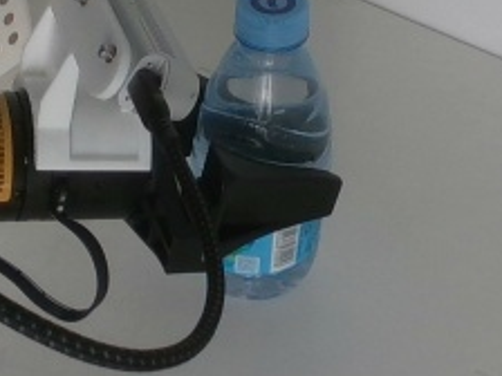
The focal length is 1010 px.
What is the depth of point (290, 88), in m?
0.455
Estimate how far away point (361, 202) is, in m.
0.581
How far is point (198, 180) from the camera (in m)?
0.432
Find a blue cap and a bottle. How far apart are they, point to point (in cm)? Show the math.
Blue cap: at (272, 5), depth ≈ 44.2 cm
Bottle: at (263, 106), depth ≈ 45.5 cm
Difference in the image plane ≈ 4.3 cm
Depth difference = 45.5 - 44.2 = 1.3 cm
Straight-line distance = sqrt(difference in the image plane^2 + depth difference^2) = sqrt(4.3^2 + 1.3^2) = 4.5 cm
